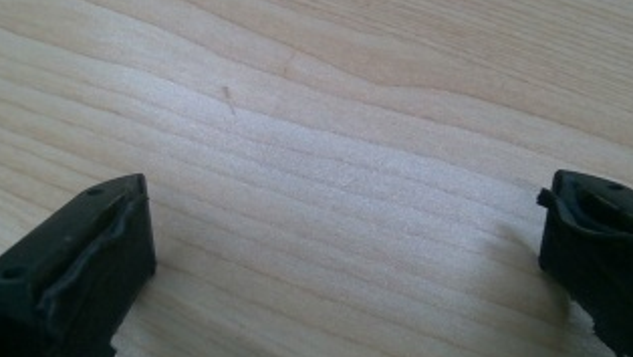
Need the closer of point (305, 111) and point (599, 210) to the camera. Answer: point (599, 210)
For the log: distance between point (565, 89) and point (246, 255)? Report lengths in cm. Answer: 10.0
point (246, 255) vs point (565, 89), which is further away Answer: point (565, 89)
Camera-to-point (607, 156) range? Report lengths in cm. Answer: 11.6
